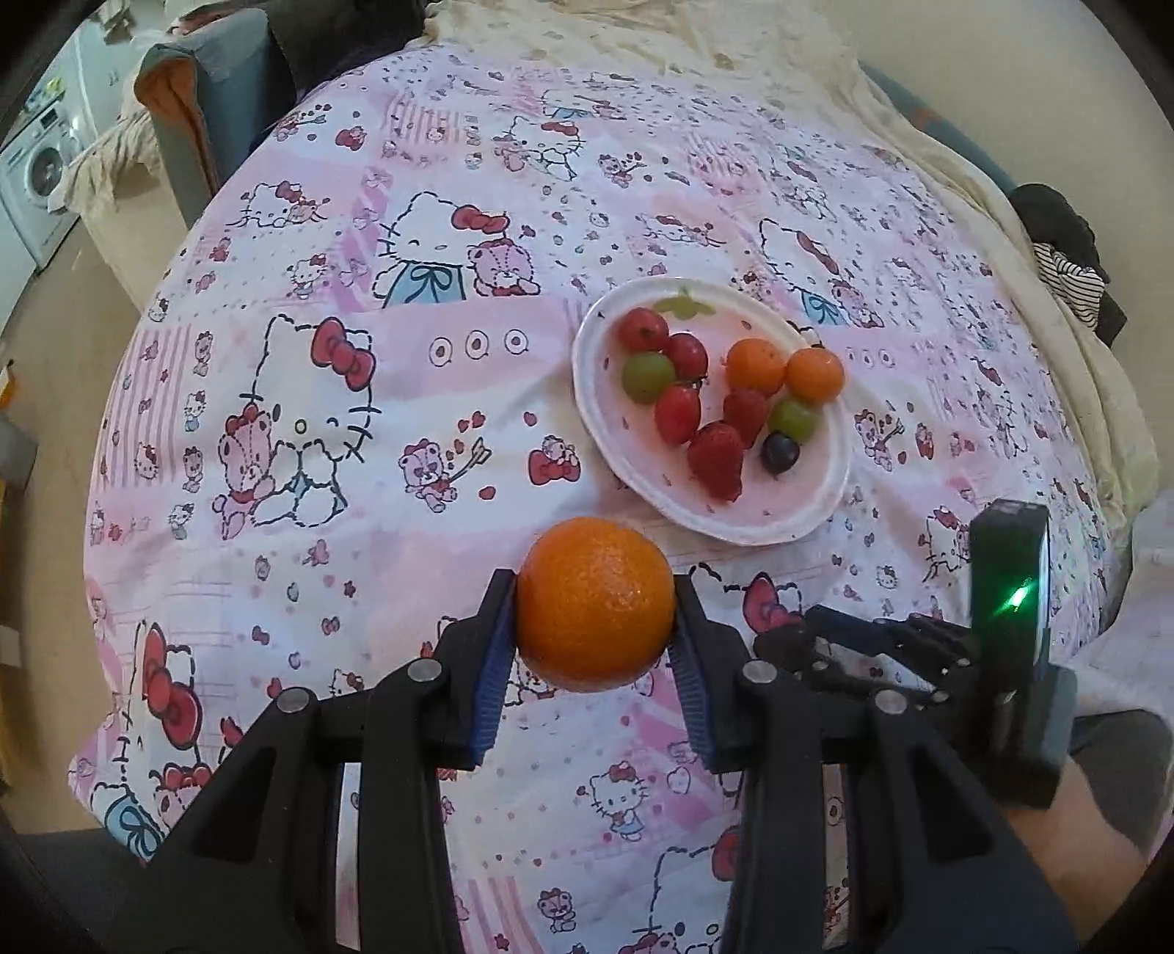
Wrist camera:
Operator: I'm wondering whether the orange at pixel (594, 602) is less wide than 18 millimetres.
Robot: no
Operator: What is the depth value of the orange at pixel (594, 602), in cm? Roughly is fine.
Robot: 10 centimetres
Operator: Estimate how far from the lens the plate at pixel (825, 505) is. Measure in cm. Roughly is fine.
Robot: 25 centimetres
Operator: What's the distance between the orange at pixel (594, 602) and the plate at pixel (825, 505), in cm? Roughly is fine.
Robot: 21 centimetres
